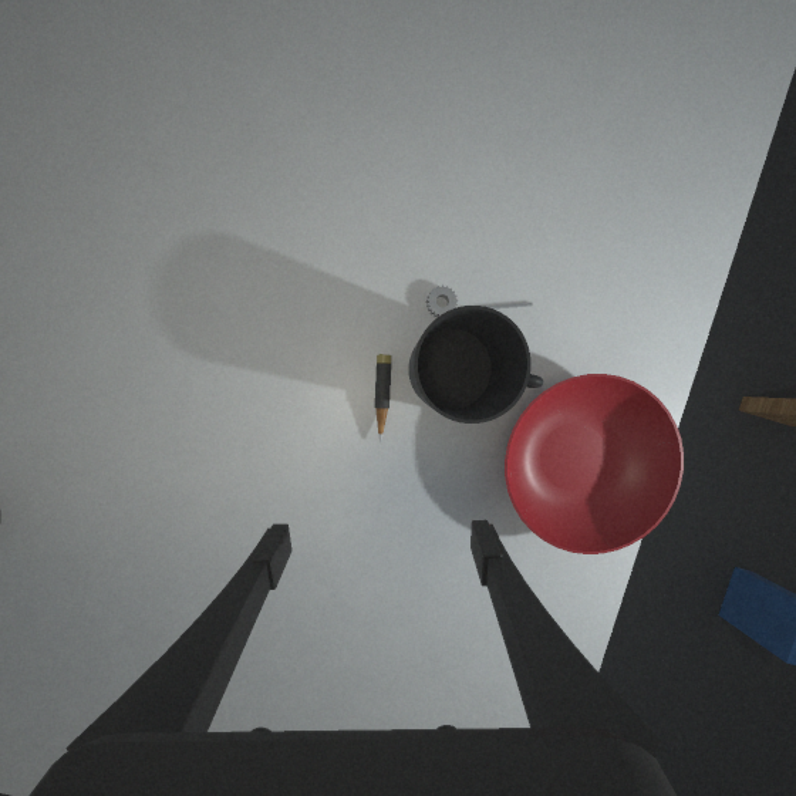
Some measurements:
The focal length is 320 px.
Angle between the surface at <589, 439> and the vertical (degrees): 90
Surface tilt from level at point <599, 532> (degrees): 48
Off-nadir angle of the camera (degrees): 4
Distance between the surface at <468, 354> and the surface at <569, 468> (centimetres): 17.5
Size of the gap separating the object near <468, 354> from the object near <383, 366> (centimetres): 1.9
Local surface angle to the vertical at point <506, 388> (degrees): 1
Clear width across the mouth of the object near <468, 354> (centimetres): 9.3
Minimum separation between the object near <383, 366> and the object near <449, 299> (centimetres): 6.4
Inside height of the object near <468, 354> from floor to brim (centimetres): 8.9
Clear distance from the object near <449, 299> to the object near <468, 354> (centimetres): 0.9
